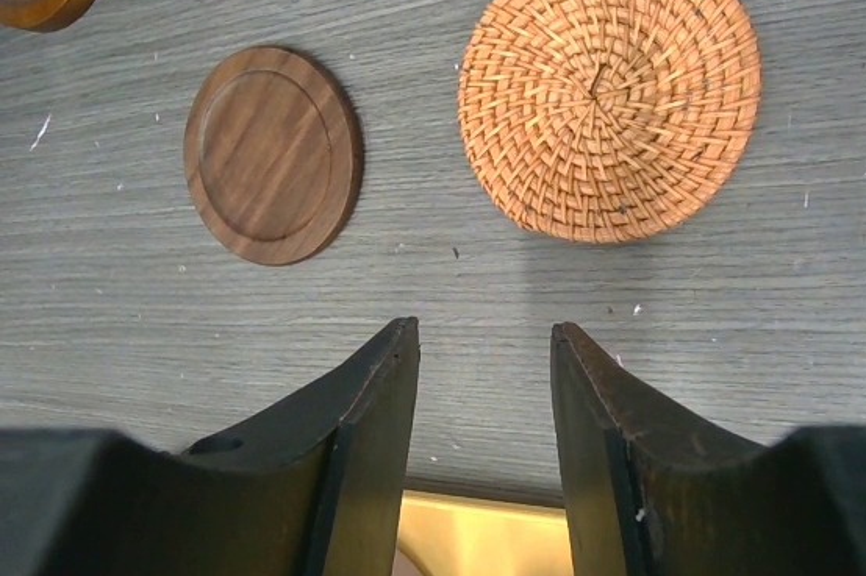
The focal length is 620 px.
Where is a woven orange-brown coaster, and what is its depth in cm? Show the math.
Location: (610, 85)
Edges: (460, 89), (760, 89)
Size in the image = 760 - 460 = 300 px
Physical size ≈ 9.8 cm
Depth = focal length × physical size / size in the image = 620 × 9.8 / 300 = 20.3 cm
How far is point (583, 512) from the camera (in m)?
0.093
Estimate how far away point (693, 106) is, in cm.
18.8
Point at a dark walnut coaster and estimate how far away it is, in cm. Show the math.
Location: (272, 136)
Edges: (273, 47), (273, 264)
Size in the image = 264 - 47 = 217 px
Physical size ≈ 8.8 cm
Depth = focal length × physical size / size in the image = 620 × 8.8 / 217 = 25.1 cm
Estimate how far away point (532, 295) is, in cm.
22.3
